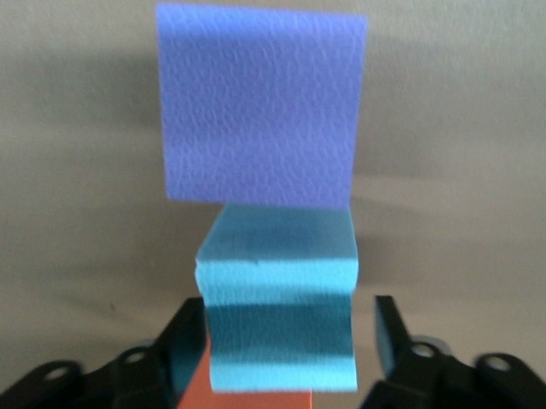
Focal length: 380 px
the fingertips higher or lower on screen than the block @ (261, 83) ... Lower.
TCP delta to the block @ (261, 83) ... 0.5 centimetres to the left, 9.2 centimetres up and 4.4 centimetres back.
